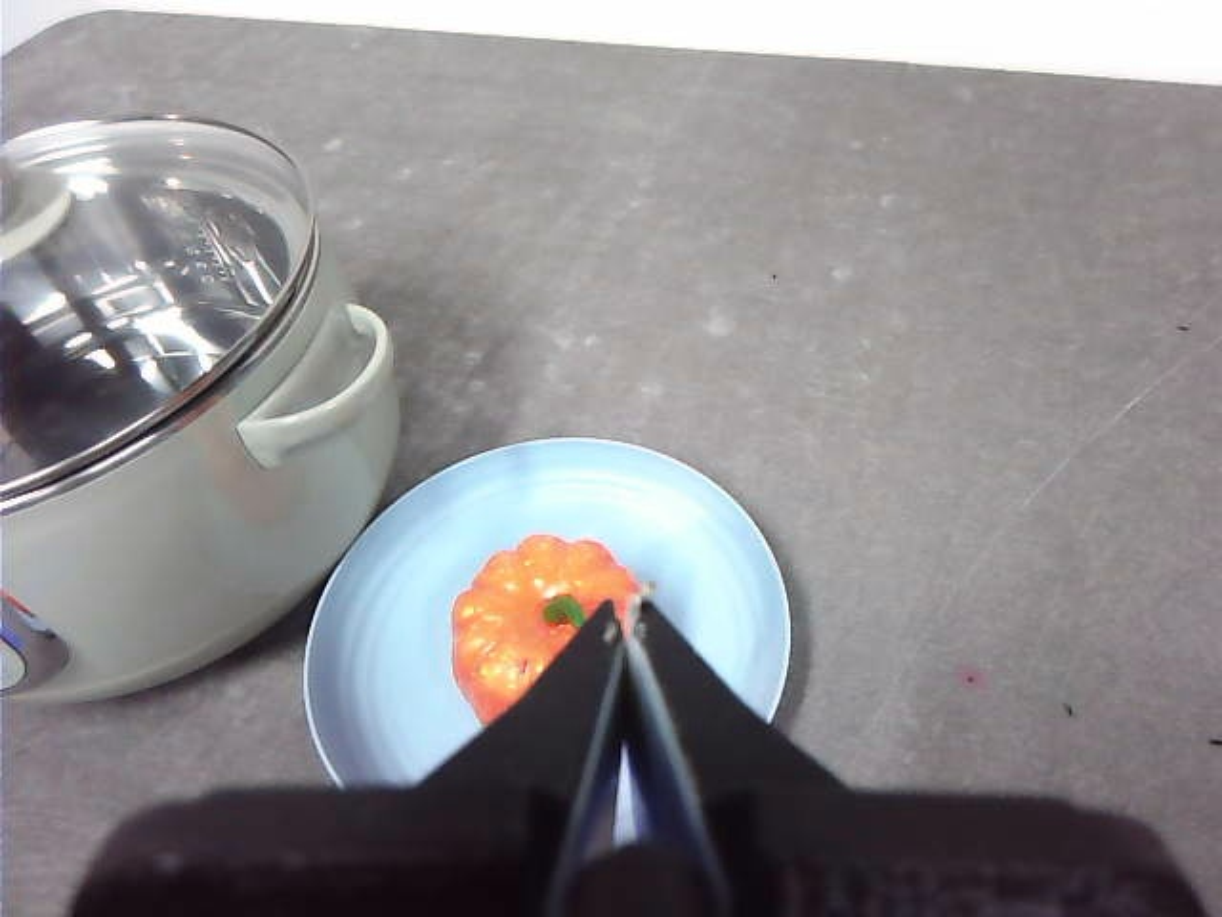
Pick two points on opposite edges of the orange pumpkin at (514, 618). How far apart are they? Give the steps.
True size: about 7.3 cm
Edge pixels: (455, 667), (604, 547)
Size in pixels = sqrt((604 - 455)^2 + (667 - 547)^2) = 191 px
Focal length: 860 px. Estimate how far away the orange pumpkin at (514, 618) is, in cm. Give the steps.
Distance = focal length * true size / size in pixels = 860 * 7.3 / 191 = 32.9 cm
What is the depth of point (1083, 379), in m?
0.46
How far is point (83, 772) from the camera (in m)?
0.36
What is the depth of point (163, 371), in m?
0.46
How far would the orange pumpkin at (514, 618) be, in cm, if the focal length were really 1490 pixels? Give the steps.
Distance = focal length * true size / size in pixels = 1490 * 7.3 / 191 = 56.9 cm
